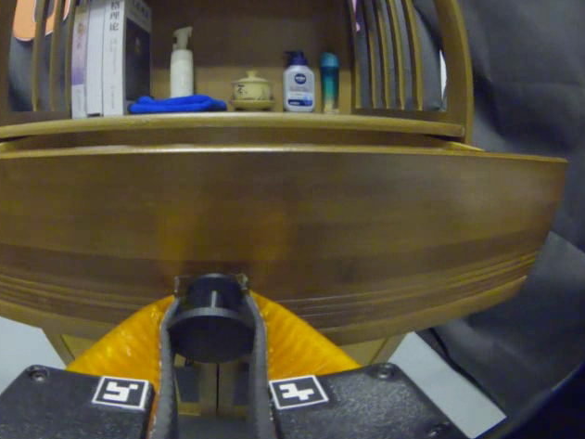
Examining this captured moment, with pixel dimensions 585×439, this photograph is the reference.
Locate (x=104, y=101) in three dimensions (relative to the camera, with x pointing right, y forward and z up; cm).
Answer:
(-28.3, 35.7, 20.6)

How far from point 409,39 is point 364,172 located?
353mm

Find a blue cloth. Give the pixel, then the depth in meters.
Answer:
(176,106), 0.397 meters

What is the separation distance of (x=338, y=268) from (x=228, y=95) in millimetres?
505

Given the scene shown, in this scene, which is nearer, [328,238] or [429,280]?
[328,238]

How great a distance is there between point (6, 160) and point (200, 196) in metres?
0.104

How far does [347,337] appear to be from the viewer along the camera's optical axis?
0.181 meters

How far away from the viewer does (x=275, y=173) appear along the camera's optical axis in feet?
0.414

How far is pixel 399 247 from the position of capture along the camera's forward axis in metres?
0.159

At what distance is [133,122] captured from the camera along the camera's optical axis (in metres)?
0.217

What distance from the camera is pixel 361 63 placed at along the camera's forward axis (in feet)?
1.671

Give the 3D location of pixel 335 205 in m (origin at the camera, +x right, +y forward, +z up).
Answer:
(0.020, 0.139, 0.007)

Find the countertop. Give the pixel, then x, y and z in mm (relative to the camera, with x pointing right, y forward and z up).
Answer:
(227, 121), at (-52, 233, 94)

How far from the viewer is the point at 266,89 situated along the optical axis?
483 mm

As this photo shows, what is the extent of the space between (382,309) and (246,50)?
0.564 metres

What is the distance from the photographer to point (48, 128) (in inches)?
7.90

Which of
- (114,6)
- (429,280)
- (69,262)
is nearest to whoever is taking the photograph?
(69,262)

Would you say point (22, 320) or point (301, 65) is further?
point (301, 65)

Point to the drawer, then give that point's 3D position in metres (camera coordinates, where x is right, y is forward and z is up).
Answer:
(227, 225), at (-0.029, 0.131, -0.003)

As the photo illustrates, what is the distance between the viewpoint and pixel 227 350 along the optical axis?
0.336ft
